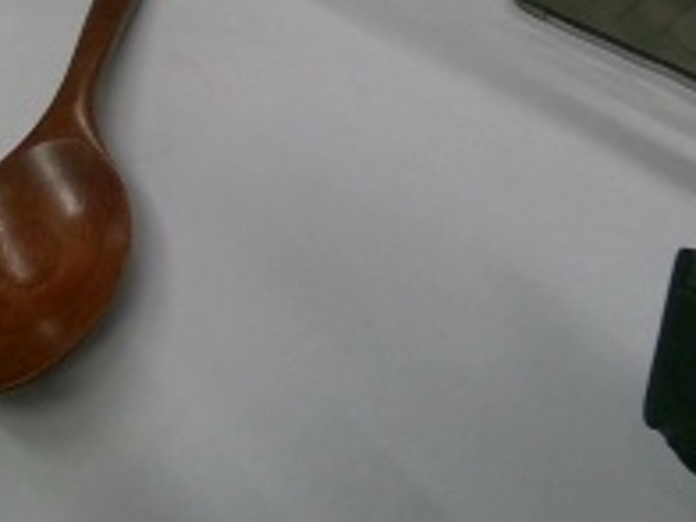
Operator: What's the distance to point (619,339) from the camera position, in millimeters? Leave out the unit.
Robot: 155
Operator: dist point (385,76) to point (229,207), in millimeters? Leave out the unit.
Robot: 55
Operator: Depth to point (197,399), please. [millimeters] Leave out the unit.
Robot: 143
